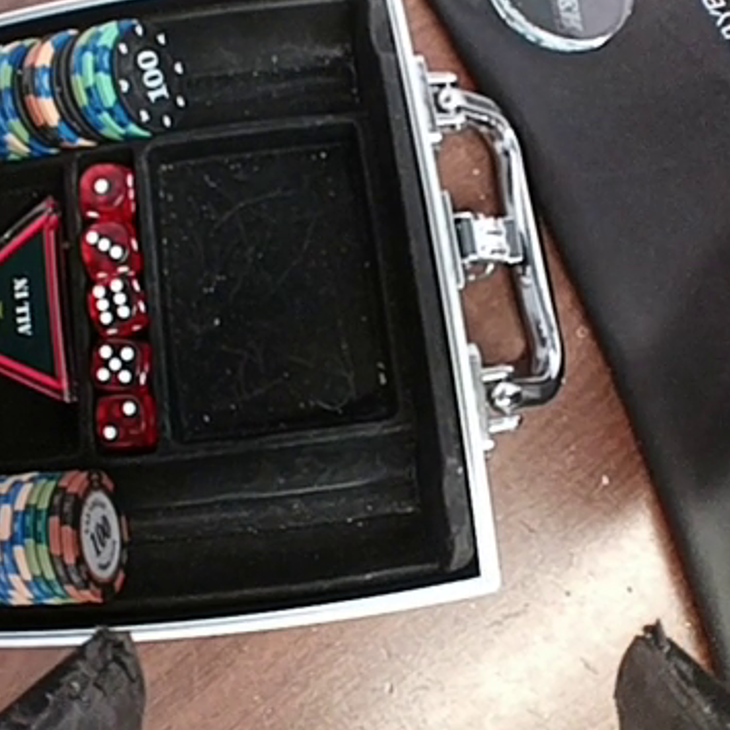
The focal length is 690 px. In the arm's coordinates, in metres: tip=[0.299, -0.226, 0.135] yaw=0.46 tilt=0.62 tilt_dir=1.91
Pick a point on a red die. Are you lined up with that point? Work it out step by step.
Red die: at (128, 416)
Where the gripper would land if it went straight down: (355, 563)
Offset right in the picture ≈ -0.068 m
Offset up in the picture ≈ 0.043 m
Picture right, in the arm's axes = (cos(yaw), sin(yaw)) = (cos(0.46), sin(0.46)) = (0.896, 0.444)
Picture up, in the arm's axes = (-sin(yaw), cos(yaw)) = (-0.444, 0.896)
Move = offset right × picture right + offset up × picture up = -0.068 × (0.896, 0.444) + 0.043 × (-0.444, 0.896) = (-0.080, 0.008) m
Goal = tip + move = (0.299, -0.226) + (-0.080, 0.008) = (0.219, -0.218) m
Length of the move = √((-0.080)² + 0.008²) = 0.080 m
Lined up (within 0.02 m)? 0.080 ≥ 0.02, so no
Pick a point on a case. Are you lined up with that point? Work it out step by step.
Case: at (309, 488)
Where the gripper would land if it went straight down: (355, 563)
Offset right in the picture ≈ -0.014 m
Offset up in the picture ≈ 0.021 m
Picture right, in the arm's axes = (cos(yaw), sin(yaw)) = (cos(0.46), sin(0.46)) = (0.896, 0.444)
Picture up, in the arm's axes = (-sin(yaw), cos(yaw)) = (-0.444, 0.896)
Move = offset right × picture right + offset up × picture up = -0.014 × (0.896, 0.444) + 0.021 × (-0.444, 0.896) = (-0.022, 0.013) m
Goal = tip + move = (0.299, -0.226) + (-0.022, 0.013) = (0.277, -0.213) m
Length of the move = √((-0.022)² + 0.013²) = 0.026 m
Lined up (within 0.02 m)? 0.026 ≥ 0.02, so no
